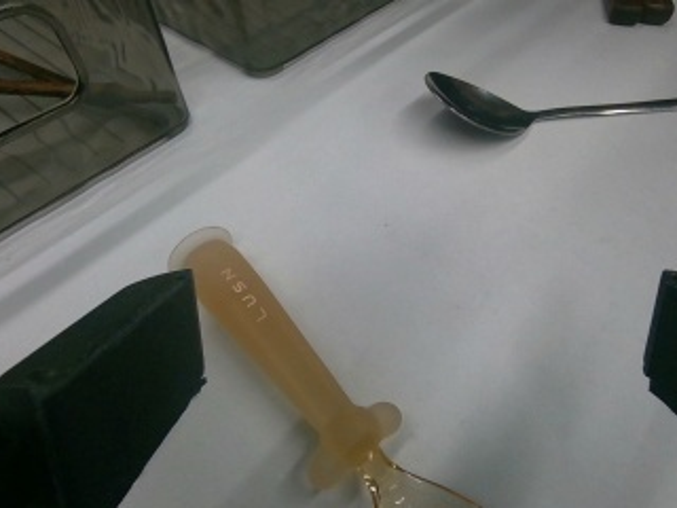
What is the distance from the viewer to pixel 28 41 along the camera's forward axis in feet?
0.761

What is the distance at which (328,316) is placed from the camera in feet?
0.474

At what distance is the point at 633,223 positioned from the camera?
0.527 feet

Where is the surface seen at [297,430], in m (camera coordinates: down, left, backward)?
(0.047, 0.011, -0.125)

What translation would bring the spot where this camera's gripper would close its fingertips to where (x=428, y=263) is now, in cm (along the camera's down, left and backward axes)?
(-0.4, -1.1, -4.2)

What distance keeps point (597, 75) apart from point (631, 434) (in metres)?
0.175

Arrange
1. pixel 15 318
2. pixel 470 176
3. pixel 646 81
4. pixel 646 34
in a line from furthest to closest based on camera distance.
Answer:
pixel 646 34, pixel 646 81, pixel 470 176, pixel 15 318

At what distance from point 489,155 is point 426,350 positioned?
0.092 meters

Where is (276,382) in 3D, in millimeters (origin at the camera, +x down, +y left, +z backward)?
(34, 16, -124)

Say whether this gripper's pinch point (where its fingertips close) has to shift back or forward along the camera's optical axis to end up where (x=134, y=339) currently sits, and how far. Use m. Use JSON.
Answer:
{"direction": "back", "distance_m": 0.040}

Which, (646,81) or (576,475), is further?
(646,81)

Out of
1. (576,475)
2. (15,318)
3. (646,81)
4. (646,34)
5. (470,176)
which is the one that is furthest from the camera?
(646,34)

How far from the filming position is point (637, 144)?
185 millimetres

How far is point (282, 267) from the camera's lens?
156 mm

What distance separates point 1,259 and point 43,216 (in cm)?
2.0

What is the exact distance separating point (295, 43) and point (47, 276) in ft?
0.469

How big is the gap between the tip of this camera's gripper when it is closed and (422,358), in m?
0.033

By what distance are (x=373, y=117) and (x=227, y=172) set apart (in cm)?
6.7

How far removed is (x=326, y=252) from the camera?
15.9cm

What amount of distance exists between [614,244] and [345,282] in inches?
3.82

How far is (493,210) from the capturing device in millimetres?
167

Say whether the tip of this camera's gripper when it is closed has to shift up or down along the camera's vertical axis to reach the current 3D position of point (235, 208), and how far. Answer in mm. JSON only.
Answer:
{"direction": "up", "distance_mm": 24}

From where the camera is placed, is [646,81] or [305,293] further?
[646,81]

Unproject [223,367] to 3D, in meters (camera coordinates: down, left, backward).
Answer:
(0.033, 0.033, -0.136)

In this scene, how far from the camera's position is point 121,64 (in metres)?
0.164

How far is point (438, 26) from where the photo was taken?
0.800 feet

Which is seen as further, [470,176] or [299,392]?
[470,176]
